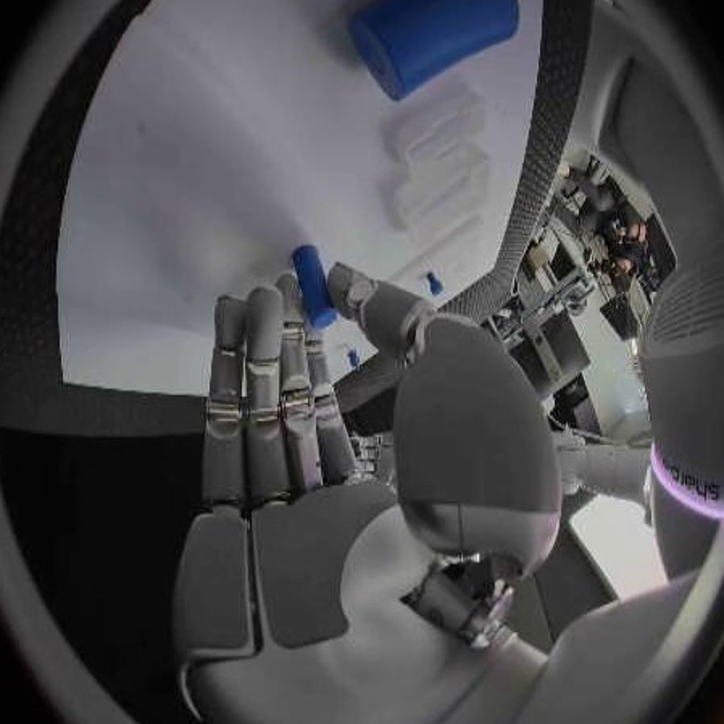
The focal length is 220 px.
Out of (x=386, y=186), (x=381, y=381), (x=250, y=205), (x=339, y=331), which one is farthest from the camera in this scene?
(x=381, y=381)

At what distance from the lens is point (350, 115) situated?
7.3 centimetres

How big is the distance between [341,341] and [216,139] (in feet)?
0.725

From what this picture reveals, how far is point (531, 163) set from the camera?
0.139 metres

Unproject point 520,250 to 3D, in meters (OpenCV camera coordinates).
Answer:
(0.285, -0.159, 0.309)

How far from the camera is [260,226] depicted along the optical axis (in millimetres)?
97

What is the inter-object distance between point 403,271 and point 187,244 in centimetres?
17.7

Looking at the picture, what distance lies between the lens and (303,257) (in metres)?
0.112

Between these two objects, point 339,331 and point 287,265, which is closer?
point 287,265

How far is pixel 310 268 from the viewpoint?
0.110 meters

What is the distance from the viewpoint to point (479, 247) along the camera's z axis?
0.732 ft

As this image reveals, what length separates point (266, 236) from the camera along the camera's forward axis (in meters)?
0.104

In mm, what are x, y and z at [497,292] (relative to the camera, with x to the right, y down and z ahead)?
(322, -130, 445)

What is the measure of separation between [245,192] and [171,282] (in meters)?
0.059

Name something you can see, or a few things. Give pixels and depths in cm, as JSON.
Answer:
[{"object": "small blue peg", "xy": [315, 284], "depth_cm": 10.8}]

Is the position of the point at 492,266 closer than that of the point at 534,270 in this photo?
Yes

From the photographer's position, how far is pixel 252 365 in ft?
0.271

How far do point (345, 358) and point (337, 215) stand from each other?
8.64 inches
